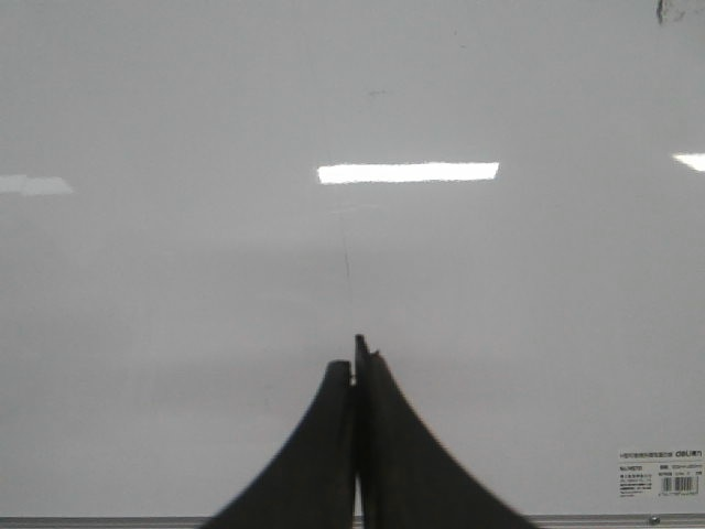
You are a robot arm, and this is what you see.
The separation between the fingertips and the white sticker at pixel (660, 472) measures 27.6 centimetres.
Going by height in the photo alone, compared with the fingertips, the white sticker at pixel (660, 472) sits lower.
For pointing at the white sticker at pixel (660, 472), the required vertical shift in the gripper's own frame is down.
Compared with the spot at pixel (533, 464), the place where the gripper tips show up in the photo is higher.
